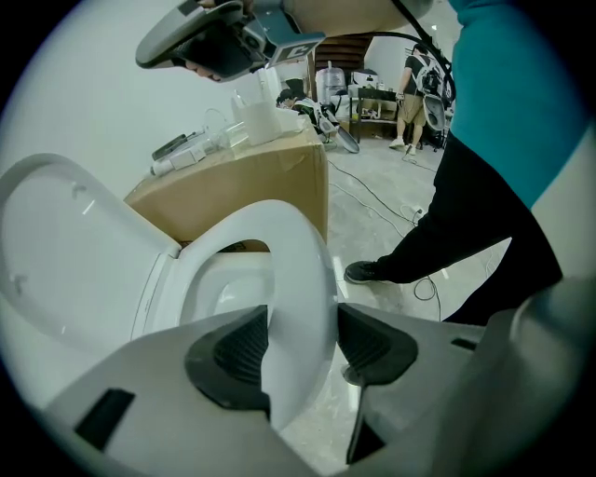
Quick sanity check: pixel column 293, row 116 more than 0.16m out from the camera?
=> yes
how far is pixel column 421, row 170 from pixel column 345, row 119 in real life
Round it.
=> 1.8m
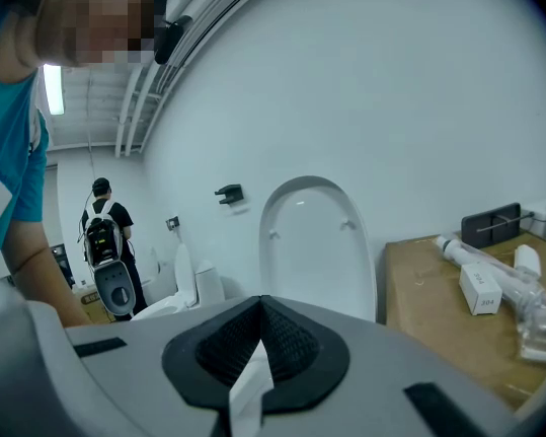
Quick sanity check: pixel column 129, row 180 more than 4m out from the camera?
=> no
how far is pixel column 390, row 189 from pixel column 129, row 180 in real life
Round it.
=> 3.2m
